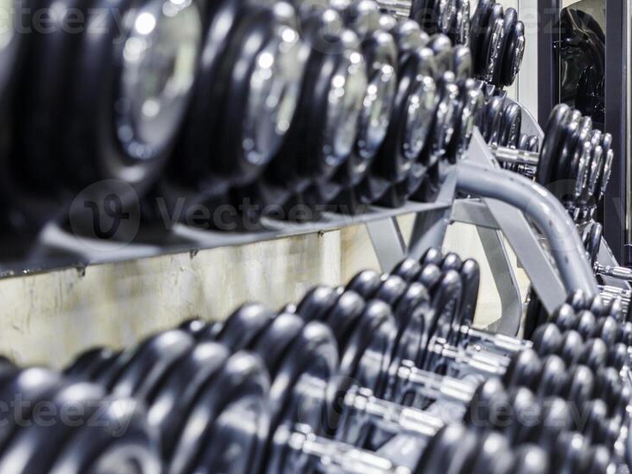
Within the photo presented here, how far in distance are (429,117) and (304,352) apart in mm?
411

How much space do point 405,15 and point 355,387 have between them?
114 centimetres

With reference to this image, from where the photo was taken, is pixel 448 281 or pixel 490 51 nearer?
pixel 448 281

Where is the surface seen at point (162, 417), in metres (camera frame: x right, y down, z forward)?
(-0.13, 0.16, 0.90)

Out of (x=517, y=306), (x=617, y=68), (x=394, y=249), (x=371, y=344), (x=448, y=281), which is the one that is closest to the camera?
(x=371, y=344)

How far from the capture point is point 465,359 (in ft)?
5.54

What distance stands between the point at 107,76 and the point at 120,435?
26cm

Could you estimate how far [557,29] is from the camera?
428 centimetres

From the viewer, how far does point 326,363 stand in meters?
1.18

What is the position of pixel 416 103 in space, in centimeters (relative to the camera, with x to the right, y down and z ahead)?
(13, -17, 132)

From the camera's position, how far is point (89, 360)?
3.38ft

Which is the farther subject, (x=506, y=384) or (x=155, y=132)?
(x=506, y=384)

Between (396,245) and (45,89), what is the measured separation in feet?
5.59

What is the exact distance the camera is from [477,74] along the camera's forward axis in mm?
2536

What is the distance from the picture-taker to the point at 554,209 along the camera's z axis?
2004 mm

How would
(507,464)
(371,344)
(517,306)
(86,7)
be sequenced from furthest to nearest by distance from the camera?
(517,306) > (371,344) > (507,464) > (86,7)

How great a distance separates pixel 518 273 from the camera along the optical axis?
17.9ft

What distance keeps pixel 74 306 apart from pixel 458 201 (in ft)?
3.22

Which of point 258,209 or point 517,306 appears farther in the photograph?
point 517,306

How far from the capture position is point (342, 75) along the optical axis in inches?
40.8

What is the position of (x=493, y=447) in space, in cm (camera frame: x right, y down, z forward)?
(17, 21, 100)

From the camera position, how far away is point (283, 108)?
0.89m

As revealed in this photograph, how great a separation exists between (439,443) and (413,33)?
0.63 m
